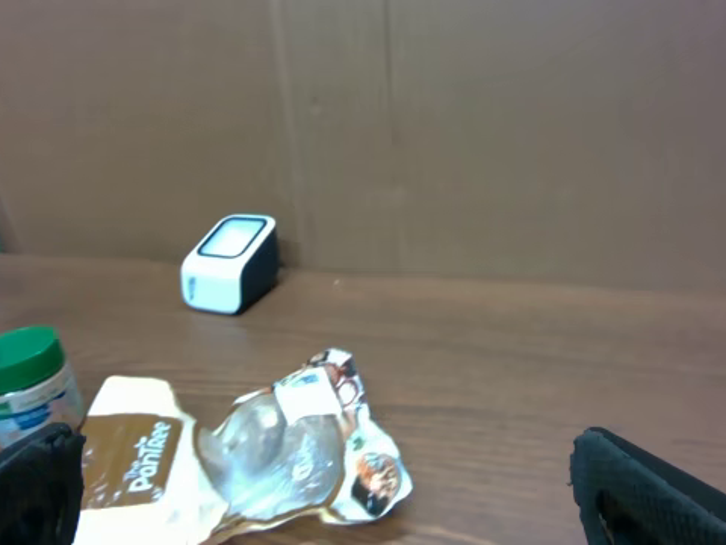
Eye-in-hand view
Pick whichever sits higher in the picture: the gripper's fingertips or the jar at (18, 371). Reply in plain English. The jar at (18, 371) is higher in the picture.
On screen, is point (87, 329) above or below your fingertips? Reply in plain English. In the picture, point (87, 329) is above the fingertips.
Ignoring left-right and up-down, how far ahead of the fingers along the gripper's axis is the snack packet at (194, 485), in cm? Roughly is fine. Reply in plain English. Ignoring sideways offset, the snack packet at (194, 485) is ahead of the fingertips along the gripper's axis by 15 centimeters.
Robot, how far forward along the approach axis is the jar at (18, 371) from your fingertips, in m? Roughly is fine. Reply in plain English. The along-axis distance from the fingertips to the jar at (18, 371) works out to 0.23 meters.
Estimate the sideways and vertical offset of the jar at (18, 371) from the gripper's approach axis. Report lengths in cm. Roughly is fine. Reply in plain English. To line the gripper up with the jar at (18, 371) in its own frame, it should move 24 centimeters to the left and 15 centimeters down.
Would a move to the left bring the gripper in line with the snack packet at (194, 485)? Yes.
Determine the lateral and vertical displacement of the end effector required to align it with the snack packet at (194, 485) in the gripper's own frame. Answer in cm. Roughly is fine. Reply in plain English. The sideways and vertical offset from the gripper's axis to the snack packet at (194, 485) is 9 centimeters to the left and 17 centimeters down.
